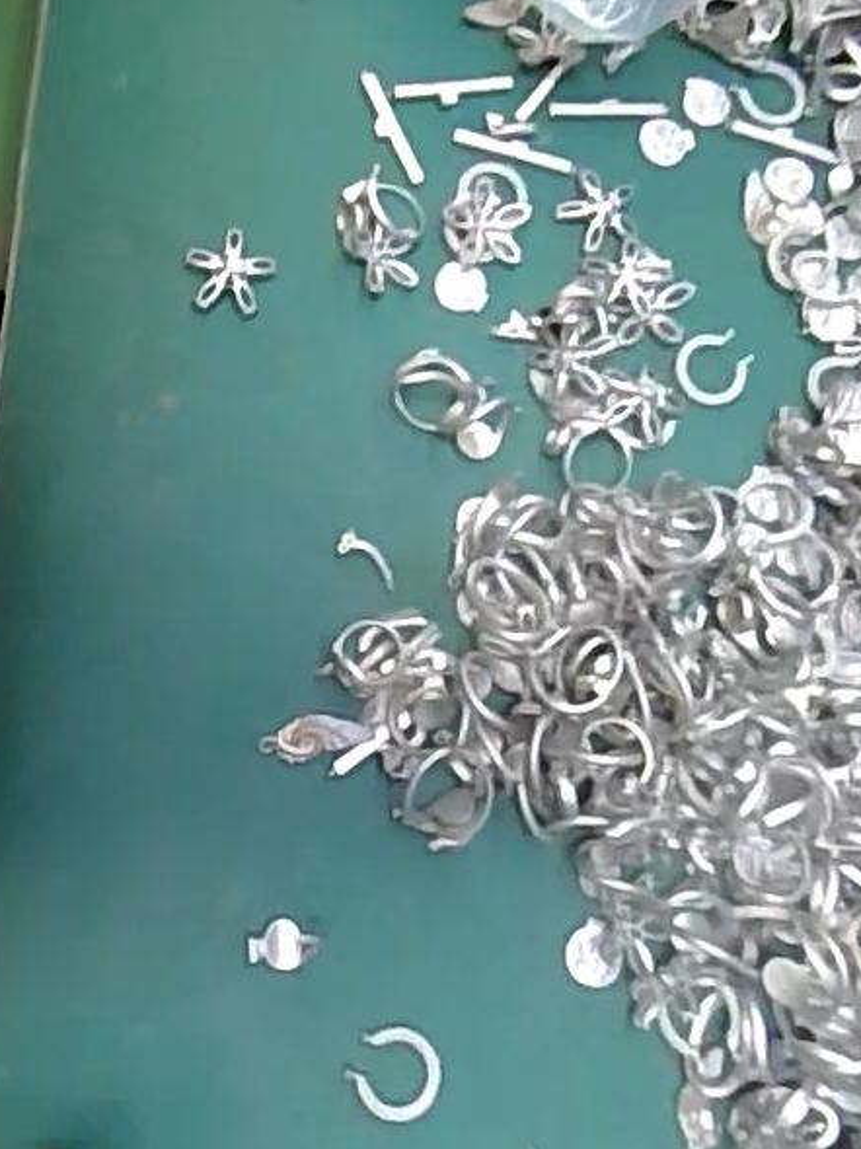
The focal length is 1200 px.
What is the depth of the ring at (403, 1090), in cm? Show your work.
Edges: (395, 1025), (395, 1126)
Real size ≈ 2.6 cm
Apparent size = 1126 − 1025 = 101 px
Distance from the camera = focal length × real size ÷ apparent size = 1200 × 2.6 ÷ 101 = 30.9 cm
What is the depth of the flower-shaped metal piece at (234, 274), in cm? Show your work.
Edges: (183, 265), (275, 265)
Real size ≈ 2.7 cm
Apparent size = 275 − 183 = 92 px
Distance from the camera = focal length × real size ÷ apparent size = 1200 × 2.7 ÷ 92 = 35.2 cm
